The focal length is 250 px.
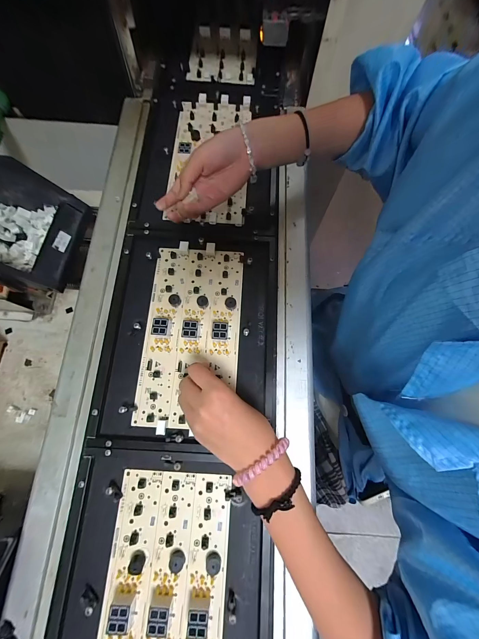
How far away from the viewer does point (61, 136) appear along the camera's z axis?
58.1 centimetres

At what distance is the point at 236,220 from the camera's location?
0.40m

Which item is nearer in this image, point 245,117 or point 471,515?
point 471,515

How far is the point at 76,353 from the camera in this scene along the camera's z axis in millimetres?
333

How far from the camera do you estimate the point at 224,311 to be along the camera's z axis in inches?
14.14

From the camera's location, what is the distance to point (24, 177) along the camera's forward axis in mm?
362

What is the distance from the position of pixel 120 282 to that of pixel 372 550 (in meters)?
1.26

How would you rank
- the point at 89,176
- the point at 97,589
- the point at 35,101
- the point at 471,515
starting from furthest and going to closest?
the point at 89,176, the point at 35,101, the point at 97,589, the point at 471,515

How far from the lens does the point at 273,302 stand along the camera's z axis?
0.36 m

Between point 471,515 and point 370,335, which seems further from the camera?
point 370,335

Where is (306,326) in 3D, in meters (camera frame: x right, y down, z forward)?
(0.095, 0.010, 0.342)

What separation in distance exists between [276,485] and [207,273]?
284mm

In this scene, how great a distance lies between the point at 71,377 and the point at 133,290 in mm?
142

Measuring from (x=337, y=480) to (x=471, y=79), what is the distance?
586 mm

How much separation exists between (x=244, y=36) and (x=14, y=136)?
55.7 cm

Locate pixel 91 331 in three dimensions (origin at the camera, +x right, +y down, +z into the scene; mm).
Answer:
(-204, 18, 342)

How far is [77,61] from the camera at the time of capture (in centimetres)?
43.2

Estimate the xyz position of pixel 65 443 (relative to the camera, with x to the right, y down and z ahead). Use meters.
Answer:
(-0.212, 0.152, 0.299)

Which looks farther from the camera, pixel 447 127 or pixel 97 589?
pixel 97 589

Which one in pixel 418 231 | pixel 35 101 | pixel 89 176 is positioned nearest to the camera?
pixel 418 231

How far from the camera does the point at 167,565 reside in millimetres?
273

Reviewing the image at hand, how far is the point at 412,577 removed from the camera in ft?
0.68

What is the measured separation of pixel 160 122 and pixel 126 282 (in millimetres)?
325
